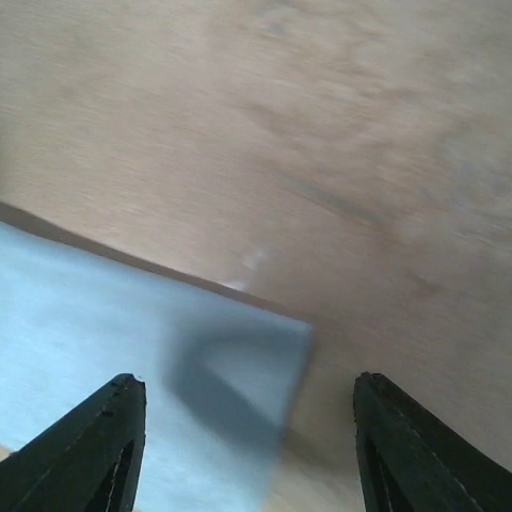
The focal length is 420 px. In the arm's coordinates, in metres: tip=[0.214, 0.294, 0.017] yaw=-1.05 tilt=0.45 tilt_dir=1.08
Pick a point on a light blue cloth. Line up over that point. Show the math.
Light blue cloth: pixel (24, 320)
Going straight down, the gripper lands at: (258, 386)
Offset right in the image ~ -0.070 m
Offset up in the image ~ 0.013 m
Image right, in the arm's axes = (cos(yaw), sin(yaw)) = (cos(-1.05), sin(-1.05)) = (0.498, -0.867)
Image up, in the arm's axes = (-sin(yaw), cos(yaw)) = (0.867, 0.498)
Move = offset right * image right + offset up * image up = -0.070 * (0.498, -0.867) + 0.013 * (0.867, 0.498) = (-0.024, 0.067) m
Target = tip + move = (0.214, 0.294) + (-0.024, 0.067) = (0.190, 0.361) m
Length of the move = sqrt((-0.024)**2 + 0.067**2) = 0.071 m
Lined up before moving (within 0.02 m)? 0.071 >= 0.02, so no
